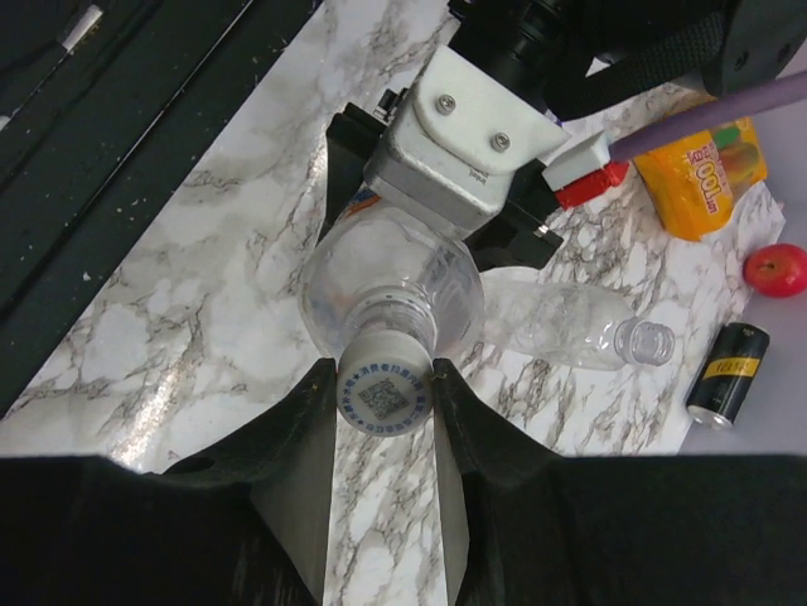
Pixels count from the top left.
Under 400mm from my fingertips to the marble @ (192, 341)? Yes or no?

Yes

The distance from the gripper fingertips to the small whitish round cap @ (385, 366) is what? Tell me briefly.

About 12mm straight-line.

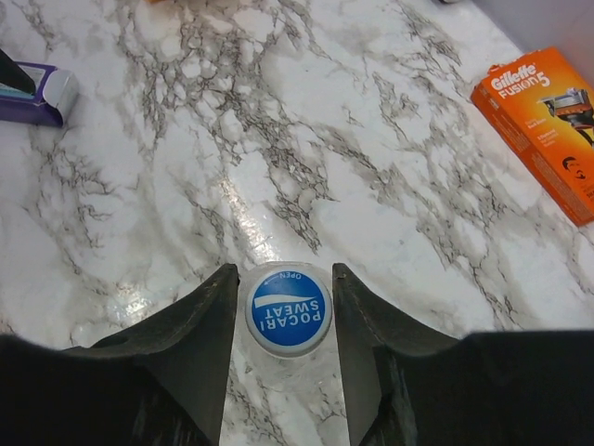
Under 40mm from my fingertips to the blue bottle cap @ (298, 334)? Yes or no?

Yes

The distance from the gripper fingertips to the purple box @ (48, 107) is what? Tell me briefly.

About 351mm straight-line.

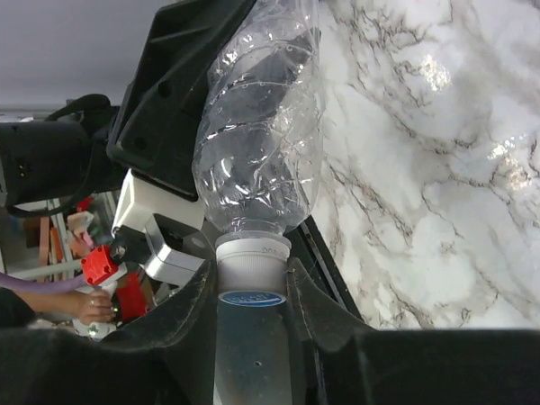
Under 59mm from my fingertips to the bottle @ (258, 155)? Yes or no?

Yes

